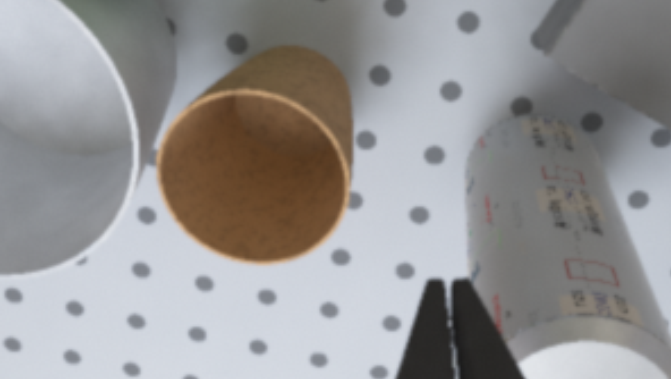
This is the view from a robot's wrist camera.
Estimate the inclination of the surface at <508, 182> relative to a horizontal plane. 90°
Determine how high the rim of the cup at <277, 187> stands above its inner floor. 6.6 cm
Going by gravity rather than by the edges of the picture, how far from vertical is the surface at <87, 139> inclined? 90°
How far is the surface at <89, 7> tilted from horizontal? 82°
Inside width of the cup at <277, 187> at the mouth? 5.8 cm
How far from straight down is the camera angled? 29°
